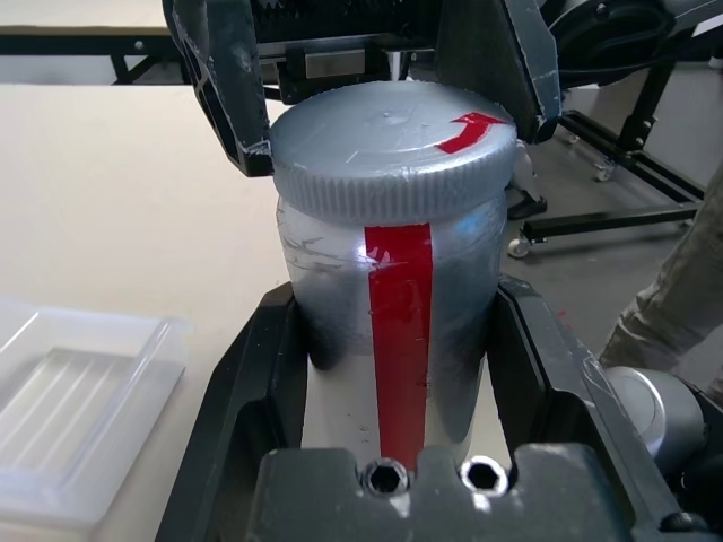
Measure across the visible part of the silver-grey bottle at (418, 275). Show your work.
Physical size ≈ 4.5 cm
Edge pixels: (287, 262), (496, 283)
Size in pixels = √((496 − 287)² + (283 − 262)²) = 210 px
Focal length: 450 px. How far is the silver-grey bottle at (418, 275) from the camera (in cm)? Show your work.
Distance from the camera = focal length × physical size ÷ size in pixels = 450 × 4.5 ÷ 210 = 9.6 cm
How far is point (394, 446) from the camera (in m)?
0.113
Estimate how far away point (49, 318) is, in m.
0.279
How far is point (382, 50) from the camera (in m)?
0.145
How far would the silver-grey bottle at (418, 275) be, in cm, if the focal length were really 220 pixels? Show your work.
Distance from the camera = focal length × physical size ÷ size in pixels = 220 × 4.5 ÷ 210 = 4.7 cm
